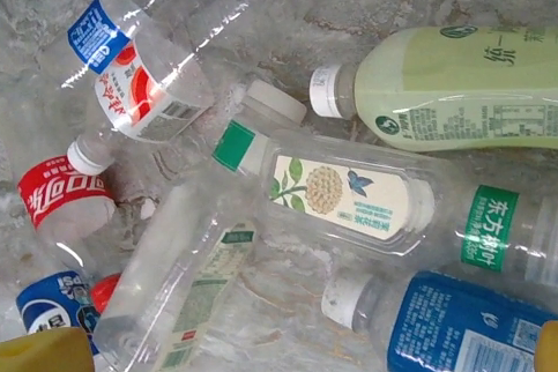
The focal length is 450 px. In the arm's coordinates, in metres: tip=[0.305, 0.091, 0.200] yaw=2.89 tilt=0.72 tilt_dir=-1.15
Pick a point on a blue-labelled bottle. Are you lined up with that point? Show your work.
Blue-labelled bottle: at (465, 355)
Going straight down, the gripper lands at: (458, 272)
Gap right in the picture ≈ 0.006 m
Gap up in the picture ≈ -0.032 m
Picture right, in the arm's axes = (cos(yaw), sin(yaw)) = (cos(2.89), sin(2.89)) = (-0.969, 0.249)
Picture up, in the arm's axes = (-sin(yaw), cos(yaw)) = (-0.249, -0.969)
Move = gap right * picture right + gap up * picture up = 0.006 * (-0.969, 0.249) + (-0.032) * (-0.249, -0.969) = (0.002, 0.033) m
Goal = tip + move = (0.305, 0.091) + (0.002, 0.033) = (0.307, 0.124) m
Distance to move = sqrt(0.002^2 + 0.033^2) = 0.033 m
Lined up (within 0.02 m)? 0.033 >= 0.02, so no
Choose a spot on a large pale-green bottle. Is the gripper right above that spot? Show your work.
Large pale-green bottle: at (516, 89)
Going straight down, the gripper lands at: (458, 272)
Gap right in the picture ≈ 0.034 m
Gap up in the picture ≈ 0.080 m
Picture right, in the arm's axes = (cos(yaw), sin(yaw)) = (cos(2.89), sin(2.89)) = (-0.969, 0.249)
Picture up, in the arm's axes = (-sin(yaw), cos(yaw)) = (-0.249, -0.969)
Move = gap right * picture right + gap up * picture up = 0.034 * (-0.969, 0.249) + 0.080 * (-0.249, -0.969) = (-0.053, -0.069) m
Goal = tip + move = (0.305, 0.091) + (-0.053, -0.069) = (0.252, 0.022) m
Distance to move = sqrt((-0.053)^2 + (-0.069)^2) = 0.087 m
Lined up (within 0.02 m)? 0.087 >= 0.02, so no
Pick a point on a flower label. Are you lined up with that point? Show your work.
Flower label: at (343, 193)
Going straight down, the gripper lands at: (458, 272)
Gap right in the picture ≈ -0.049 m
Gap up in the picture ≈ 0.040 m
Picture right, in the arm's axes = (cos(yaw), sin(yaw)) = (cos(2.89), sin(2.89)) = (-0.969, 0.249)
Picture up, in the arm's axes = (-sin(yaw), cos(yaw)) = (-0.249, -0.969)
Move = gap right * picture right + gap up * picture up = -0.049 * (-0.969, 0.249) + 0.040 * (-0.249, -0.969) = (0.038, -0.051) m
Goal = tip + move = (0.305, 0.091) + (0.038, -0.051) = (0.343, 0.040) m
Distance to move = sqrt(0.038^2 + (-0.051)^2) = 0.064 m
Lined up (within 0.02 m)? 0.064 >= 0.02, so no
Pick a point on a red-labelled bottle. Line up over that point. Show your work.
Red-labelled bottle: at (66, 193)
Going straight down, the gripper lands at: (458, 272)
Gap right in the picture ≈ -0.289 m
Gap up in the picture ≈ 0.052 m
Picture right, in the arm's axes = (cos(yaw), sin(yaw)) = (cos(2.89), sin(2.89)) = (-0.969, 0.249)
Picture up, in the arm's axes = (-sin(yaw), cos(yaw)) = (-0.249, -0.969)
Move = gap right * picture right + gap up * picture up = -0.289 * (-0.969, 0.249) + 0.052 * (-0.249, -0.969) = (0.267, -0.122) m
Goal = tip + move = (0.305, 0.091) + (0.267, -0.122) = (0.572, -0.031) m
Distance to move = sqrt(0.267^2 + (-0.122)^2) = 0.294 m
Lined up already (within 0.02 m)? 0.294 >= 0.02, so no
